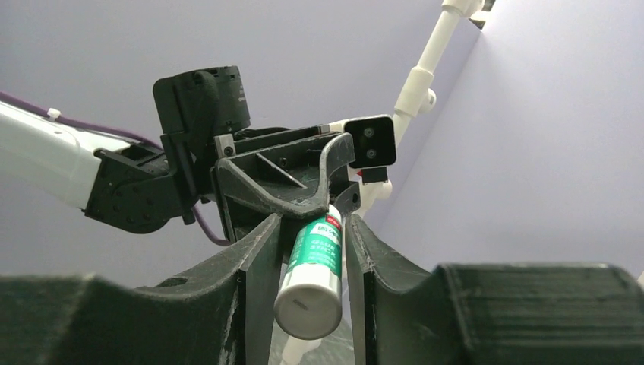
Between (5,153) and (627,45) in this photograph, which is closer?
(5,153)

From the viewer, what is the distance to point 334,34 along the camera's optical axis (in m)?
0.693

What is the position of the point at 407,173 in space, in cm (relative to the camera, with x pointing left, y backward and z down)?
(-22.7, -94.1, -2.1)

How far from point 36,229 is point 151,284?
0.236 metres

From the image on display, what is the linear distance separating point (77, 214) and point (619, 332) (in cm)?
75.4

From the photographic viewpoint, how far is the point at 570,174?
0.624m

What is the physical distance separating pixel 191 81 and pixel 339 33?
519mm

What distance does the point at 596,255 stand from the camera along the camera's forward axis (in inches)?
22.24

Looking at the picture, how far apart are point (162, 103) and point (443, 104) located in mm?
793

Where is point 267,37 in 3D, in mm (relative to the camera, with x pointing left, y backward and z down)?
(117, -638, -278)

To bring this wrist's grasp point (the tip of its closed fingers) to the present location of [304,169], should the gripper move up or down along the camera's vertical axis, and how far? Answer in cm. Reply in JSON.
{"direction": "up", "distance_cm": 2.6}

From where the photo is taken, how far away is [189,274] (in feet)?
0.270

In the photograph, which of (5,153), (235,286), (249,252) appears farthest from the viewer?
(5,153)

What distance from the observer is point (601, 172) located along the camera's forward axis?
0.587 m

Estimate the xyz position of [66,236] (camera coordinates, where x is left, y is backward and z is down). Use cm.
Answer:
(48.6, -60.6, 10.4)

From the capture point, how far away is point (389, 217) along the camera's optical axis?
38.03 inches

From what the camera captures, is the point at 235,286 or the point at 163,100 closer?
the point at 235,286

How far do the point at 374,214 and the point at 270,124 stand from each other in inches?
16.31

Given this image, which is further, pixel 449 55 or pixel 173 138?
pixel 449 55

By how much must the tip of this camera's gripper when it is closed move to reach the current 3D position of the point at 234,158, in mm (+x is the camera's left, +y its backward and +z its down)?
(48, -40, -32)

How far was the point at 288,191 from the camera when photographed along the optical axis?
0.175m

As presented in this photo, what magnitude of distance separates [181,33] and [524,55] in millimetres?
734

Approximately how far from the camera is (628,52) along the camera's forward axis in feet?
1.942

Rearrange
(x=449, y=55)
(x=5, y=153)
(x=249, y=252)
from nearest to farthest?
1. (x=249, y=252)
2. (x=5, y=153)
3. (x=449, y=55)

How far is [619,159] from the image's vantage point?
22.45 inches

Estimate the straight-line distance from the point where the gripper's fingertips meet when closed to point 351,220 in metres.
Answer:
0.022

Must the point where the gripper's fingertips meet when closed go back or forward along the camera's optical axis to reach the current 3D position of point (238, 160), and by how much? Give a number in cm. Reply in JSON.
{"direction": "forward", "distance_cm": 4.1}
